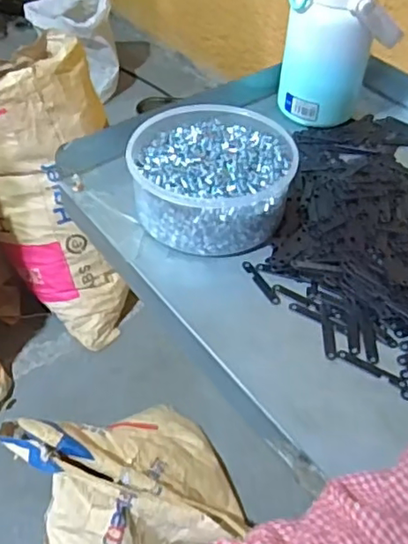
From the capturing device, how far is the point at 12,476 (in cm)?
121.8

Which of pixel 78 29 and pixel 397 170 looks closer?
pixel 397 170

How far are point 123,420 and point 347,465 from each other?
0.931m

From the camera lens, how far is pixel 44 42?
132.5cm

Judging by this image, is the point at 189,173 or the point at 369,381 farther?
the point at 189,173

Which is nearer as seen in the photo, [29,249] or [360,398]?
[360,398]

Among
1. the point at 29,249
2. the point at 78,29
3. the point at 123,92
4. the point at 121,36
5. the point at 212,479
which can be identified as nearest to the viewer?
the point at 212,479

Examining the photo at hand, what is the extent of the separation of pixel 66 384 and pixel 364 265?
101.3cm

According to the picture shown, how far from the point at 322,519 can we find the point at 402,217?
12.18 inches

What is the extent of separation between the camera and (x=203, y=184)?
0.514m

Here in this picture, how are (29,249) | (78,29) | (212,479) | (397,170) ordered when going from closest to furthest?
(397,170)
(212,479)
(29,249)
(78,29)

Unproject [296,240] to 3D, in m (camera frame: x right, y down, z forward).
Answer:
(0.081, -0.029, 0.530)

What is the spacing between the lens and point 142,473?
3.471 ft

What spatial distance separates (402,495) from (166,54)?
2.330m

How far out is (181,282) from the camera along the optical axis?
50.8cm

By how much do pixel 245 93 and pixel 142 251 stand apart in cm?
26.9

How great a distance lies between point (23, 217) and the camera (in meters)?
1.318

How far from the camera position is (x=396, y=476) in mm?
340

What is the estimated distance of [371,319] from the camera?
0.475 m

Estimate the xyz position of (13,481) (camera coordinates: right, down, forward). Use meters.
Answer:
(-0.374, 0.408, 1.212)

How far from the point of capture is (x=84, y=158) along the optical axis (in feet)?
1.911

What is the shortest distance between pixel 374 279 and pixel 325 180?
140 millimetres

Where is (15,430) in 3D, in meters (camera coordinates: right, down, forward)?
(-0.313, 0.260, 1.015)
